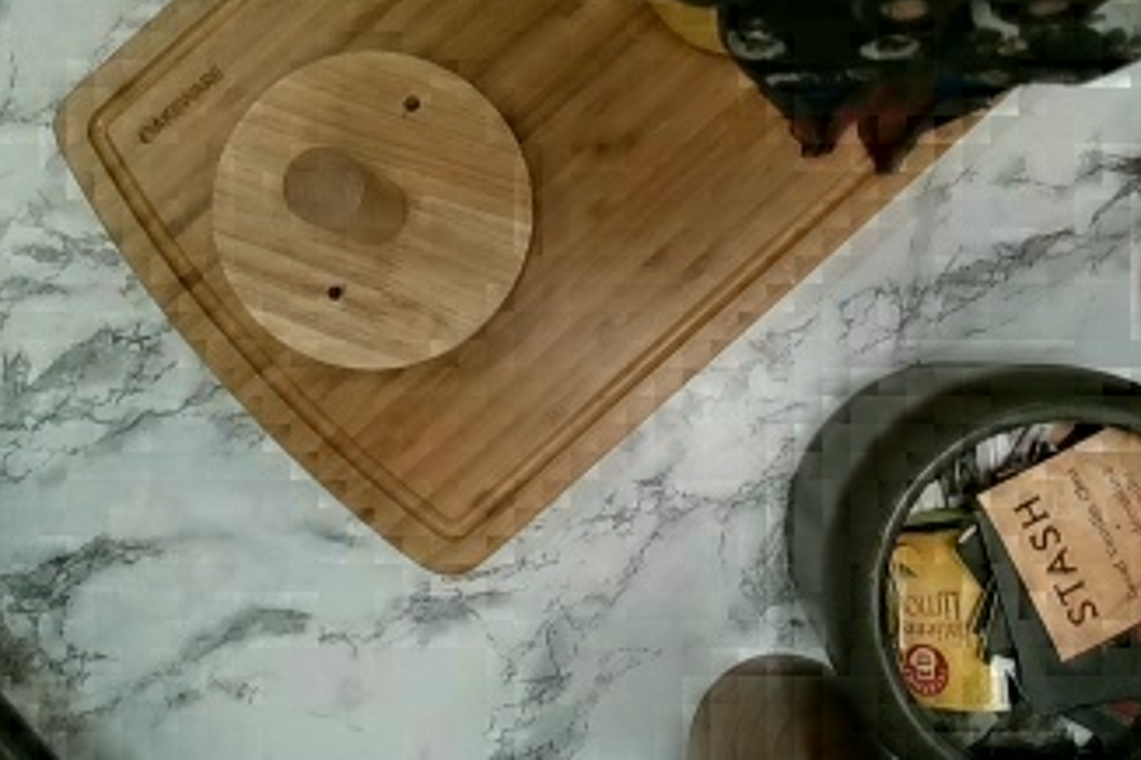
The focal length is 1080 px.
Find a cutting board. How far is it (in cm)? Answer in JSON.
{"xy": [635, 218], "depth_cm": 50.8}
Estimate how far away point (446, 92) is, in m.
0.484
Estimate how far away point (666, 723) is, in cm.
52.1
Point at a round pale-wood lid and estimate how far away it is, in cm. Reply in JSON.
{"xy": [372, 211], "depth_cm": 43.5}
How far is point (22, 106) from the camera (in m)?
0.531
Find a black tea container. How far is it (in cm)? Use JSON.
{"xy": [1048, 565], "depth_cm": 38.9}
